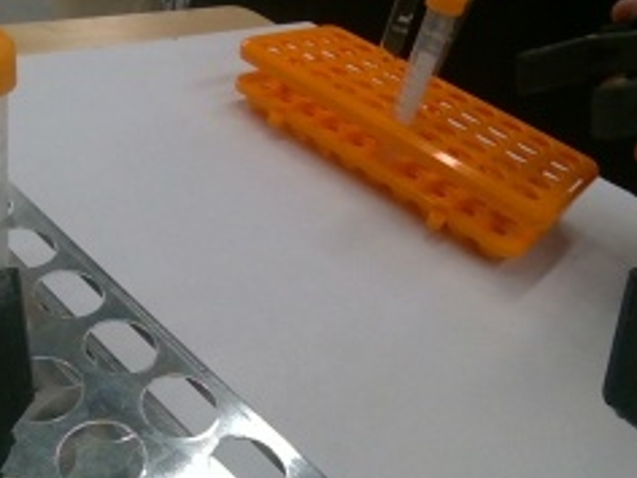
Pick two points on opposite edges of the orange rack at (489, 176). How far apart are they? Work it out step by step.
Physical span ≈ 23.7 cm
Opposite edges: (242, 51), (557, 217)
Span in pixels = √((557 - 242)² + (217 - 51)²) = 356 px
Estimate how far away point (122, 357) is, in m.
0.15
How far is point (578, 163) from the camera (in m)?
0.40
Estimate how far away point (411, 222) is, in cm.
38.0
